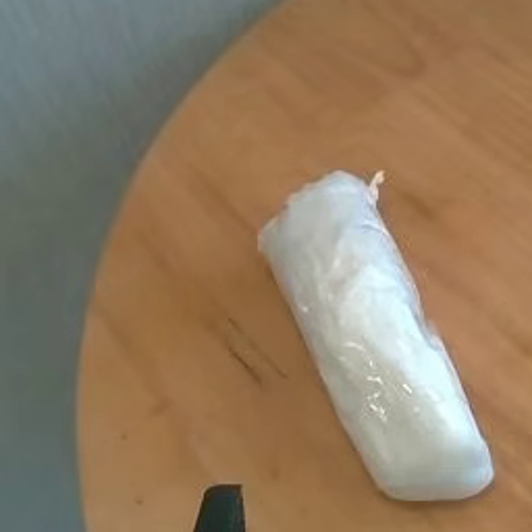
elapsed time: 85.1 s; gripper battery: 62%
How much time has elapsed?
85.1 s
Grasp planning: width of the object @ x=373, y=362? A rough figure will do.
approximately 41 mm
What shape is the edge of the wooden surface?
It is curved, like part of a circle.
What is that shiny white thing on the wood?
It looks like a white roll or bundle wrapped in clear plastic.
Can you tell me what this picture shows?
A white bundle that looks wrapped in clear plastic lies on a round-edged wooden surface, with a grey area to the left and a dark tip poking in at the bottom.
